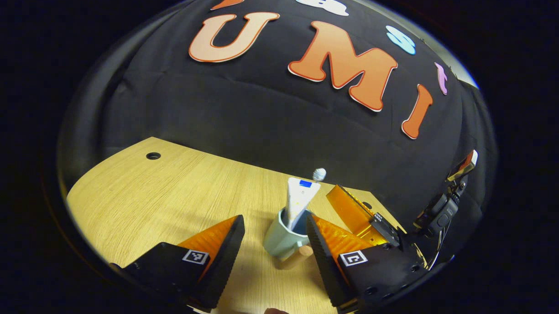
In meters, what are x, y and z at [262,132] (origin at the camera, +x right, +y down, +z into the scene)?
(-0.069, -0.112, 0.585)

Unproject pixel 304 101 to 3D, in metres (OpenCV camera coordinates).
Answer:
(0.099, -0.247, 0.531)

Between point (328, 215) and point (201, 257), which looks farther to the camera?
point (328, 215)

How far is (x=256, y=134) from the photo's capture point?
1.926ft

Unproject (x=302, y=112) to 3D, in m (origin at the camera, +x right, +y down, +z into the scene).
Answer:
(0.093, -0.200, 0.552)

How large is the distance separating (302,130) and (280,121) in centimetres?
9.8

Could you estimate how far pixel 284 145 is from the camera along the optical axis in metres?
0.610

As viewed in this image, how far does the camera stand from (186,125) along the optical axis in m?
0.547

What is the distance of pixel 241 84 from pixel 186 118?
29.5cm

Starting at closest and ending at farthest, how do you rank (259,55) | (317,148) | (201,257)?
(201,257), (259,55), (317,148)

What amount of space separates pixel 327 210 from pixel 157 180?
0.603 meters

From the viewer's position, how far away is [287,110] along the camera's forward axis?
0.546 metres

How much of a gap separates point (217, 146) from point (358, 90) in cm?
66.5

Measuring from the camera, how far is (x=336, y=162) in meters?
0.651

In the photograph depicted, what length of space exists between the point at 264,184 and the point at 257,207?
0.142 metres

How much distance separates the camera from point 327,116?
55.8 centimetres

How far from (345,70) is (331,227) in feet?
2.042

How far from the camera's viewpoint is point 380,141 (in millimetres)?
585

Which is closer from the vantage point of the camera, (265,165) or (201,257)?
(201,257)

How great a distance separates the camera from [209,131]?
56.9cm

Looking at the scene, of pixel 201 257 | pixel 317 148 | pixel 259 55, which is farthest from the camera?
pixel 317 148

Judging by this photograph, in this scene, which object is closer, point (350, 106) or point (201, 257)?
point (201, 257)

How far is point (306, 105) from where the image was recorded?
0.537m
